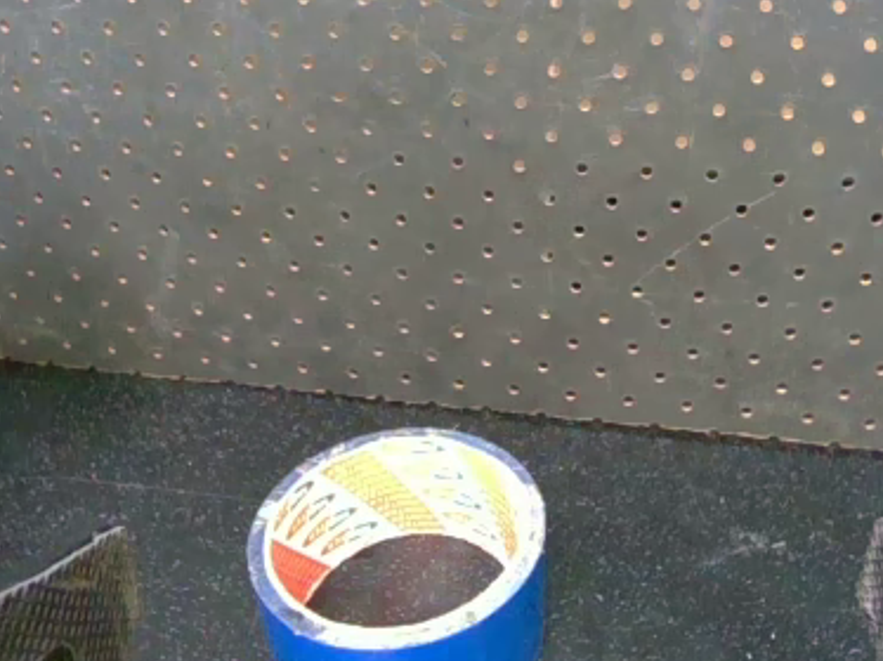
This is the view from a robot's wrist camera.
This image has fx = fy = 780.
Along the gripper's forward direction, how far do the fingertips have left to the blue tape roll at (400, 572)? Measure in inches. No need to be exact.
5 in
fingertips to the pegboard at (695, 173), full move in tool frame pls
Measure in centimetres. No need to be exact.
Right 7 cm, down 3 cm and forward 22 cm
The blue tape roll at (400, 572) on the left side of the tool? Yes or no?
Yes
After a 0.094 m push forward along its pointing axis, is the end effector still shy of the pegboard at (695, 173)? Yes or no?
Yes
